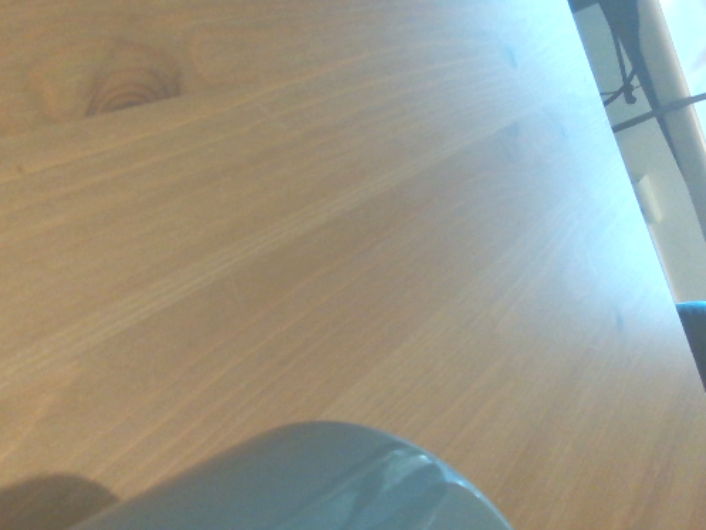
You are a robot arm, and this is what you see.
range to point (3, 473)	15.4 cm
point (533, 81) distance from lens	44.5 cm
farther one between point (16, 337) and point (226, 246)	Point (226, 246)
